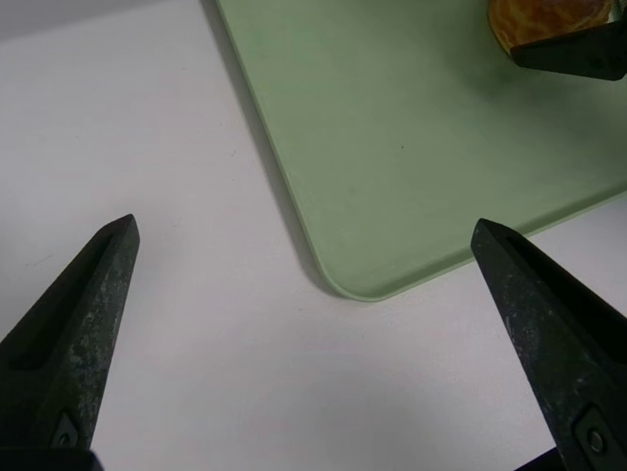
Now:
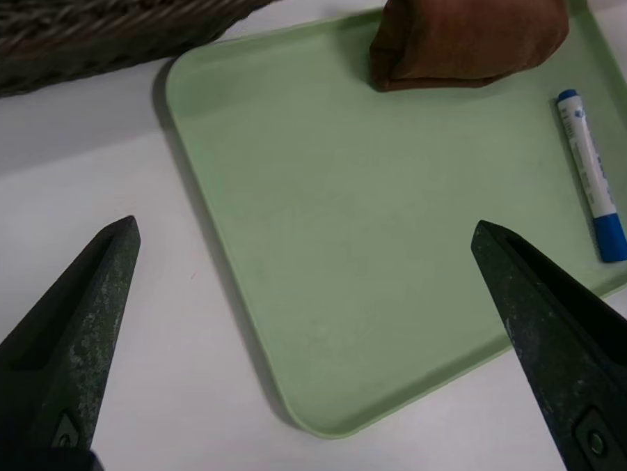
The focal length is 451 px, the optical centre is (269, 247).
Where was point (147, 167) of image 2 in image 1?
[185, 33]
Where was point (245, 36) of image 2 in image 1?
out of view
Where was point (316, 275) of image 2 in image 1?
[355, 147]
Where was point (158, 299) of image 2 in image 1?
[198, 163]
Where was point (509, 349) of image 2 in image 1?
[549, 229]
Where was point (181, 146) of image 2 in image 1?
[220, 14]
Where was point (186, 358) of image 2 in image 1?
[225, 221]
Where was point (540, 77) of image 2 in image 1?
out of view
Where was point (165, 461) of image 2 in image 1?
[206, 317]
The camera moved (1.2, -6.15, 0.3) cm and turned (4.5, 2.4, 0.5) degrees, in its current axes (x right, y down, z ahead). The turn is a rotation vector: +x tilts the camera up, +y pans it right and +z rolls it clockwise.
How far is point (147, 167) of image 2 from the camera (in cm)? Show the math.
Same point in image 1: (185, 33)
Lens distortion: small
Corrected for the turn = (185, 33) rotated by (-4.5, -2.4, -0.5) degrees = (167, 74)
Disparity in y = 74 - 167 = -93 px
Pixels from centre = 74 - 247 = -173 px
Depth = (focal length * move down - pixels from centre * move ahead) / disparity = (451 * (-6.15) - (-173) * 0.3) / (-93) = (-2773.65 - (-51.9)) / (-93) = -2721.75 / (-93) = 29.3 cm
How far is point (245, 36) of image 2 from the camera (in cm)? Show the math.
Same point in image 1: out of view, so can't triangulate
Depth ≈ 31.4 cm
